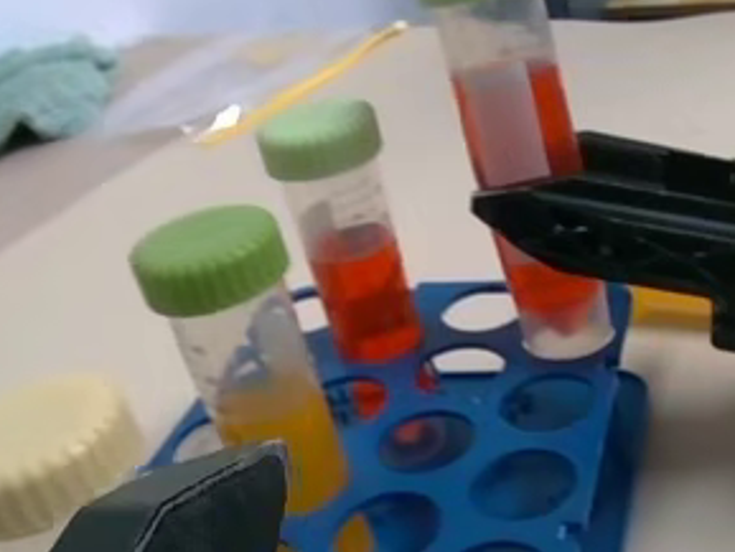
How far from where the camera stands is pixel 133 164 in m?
0.697

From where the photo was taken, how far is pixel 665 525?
28.5cm

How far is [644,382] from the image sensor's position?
0.341m

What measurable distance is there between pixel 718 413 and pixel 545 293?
0.085m

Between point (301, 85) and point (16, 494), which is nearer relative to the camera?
point (16, 494)

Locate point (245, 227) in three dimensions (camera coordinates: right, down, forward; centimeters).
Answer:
(-2.7, -1.0, 24.2)

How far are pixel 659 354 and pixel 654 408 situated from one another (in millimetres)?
30

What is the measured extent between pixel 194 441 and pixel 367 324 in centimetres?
6.2

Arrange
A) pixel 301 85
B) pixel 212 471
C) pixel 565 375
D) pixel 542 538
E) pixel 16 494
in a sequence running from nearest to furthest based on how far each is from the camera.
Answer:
1. pixel 212 471
2. pixel 16 494
3. pixel 542 538
4. pixel 565 375
5. pixel 301 85

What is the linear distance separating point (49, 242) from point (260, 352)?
394mm

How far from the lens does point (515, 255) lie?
28.8 centimetres

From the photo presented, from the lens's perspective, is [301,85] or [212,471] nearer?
[212,471]

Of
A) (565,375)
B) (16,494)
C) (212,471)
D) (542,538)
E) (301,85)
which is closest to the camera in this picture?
(212,471)

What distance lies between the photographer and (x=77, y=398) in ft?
0.632

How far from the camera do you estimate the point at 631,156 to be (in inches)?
11.16

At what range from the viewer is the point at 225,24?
102.3cm

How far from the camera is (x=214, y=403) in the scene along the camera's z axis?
25.0 centimetres

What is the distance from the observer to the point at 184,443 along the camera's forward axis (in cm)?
30.8

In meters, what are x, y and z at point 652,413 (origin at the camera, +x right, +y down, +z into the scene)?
(0.097, 0.047, 0.333)

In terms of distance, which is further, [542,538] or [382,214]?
[382,214]

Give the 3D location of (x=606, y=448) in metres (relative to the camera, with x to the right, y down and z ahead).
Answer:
(0.063, 0.046, 0.261)

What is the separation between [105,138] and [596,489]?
0.579 meters

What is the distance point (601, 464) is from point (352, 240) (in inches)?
3.95
